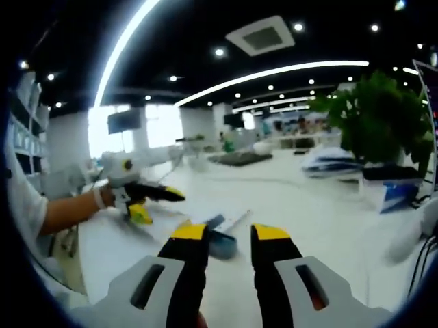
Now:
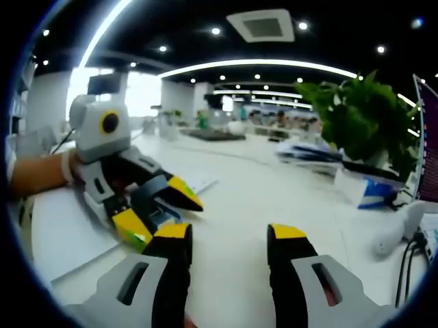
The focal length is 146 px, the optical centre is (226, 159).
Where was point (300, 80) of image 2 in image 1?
[312, 81]
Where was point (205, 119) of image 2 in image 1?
[230, 144]
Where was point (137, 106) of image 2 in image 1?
[160, 138]
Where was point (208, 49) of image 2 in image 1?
[216, 70]
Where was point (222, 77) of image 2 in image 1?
[237, 95]
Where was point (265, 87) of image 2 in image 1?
[281, 96]
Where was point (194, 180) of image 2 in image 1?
[230, 212]
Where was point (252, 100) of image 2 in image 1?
[271, 111]
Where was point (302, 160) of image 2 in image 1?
[327, 171]
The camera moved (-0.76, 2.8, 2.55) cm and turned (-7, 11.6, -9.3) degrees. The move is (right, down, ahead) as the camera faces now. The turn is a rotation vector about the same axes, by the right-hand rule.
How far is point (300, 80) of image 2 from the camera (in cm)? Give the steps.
In image 1: (312, 81)
Lens distortion: too large to triangulate
Depth ≈ 406.3 cm
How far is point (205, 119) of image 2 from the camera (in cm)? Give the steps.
In image 1: (230, 144)
Lens distortion: small
Corrected for the turn = (230, 144) rotated by (7, -11.6, 9.3) degrees = (204, 124)
Shift in y = 124 - 119 = 5 px, too small to triangulate
Depth ≈ 107.0 cm
